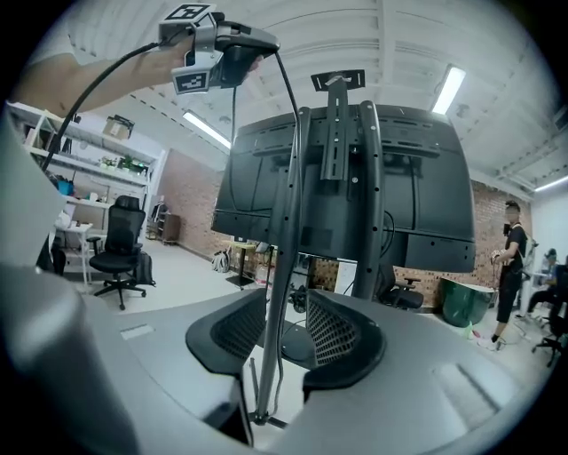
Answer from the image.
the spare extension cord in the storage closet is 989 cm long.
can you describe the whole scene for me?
it's a bright indoor workspace with a white ceiling, brick walls and a big monitor on a stand seen from behind. an arm reaches in at the upper left with a device that has black and white markers on it. there are office chairs and shelves on the left, and a person in dark clothes stands on the right near a green bin.

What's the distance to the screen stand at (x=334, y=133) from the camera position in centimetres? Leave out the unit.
35.9

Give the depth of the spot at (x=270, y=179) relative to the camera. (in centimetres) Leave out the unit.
53.7

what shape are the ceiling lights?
they're long, thin rectangular strips.

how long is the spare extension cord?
989 cm

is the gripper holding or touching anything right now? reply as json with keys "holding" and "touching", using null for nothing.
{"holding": null, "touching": null}

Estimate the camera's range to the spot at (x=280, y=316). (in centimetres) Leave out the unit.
32.5

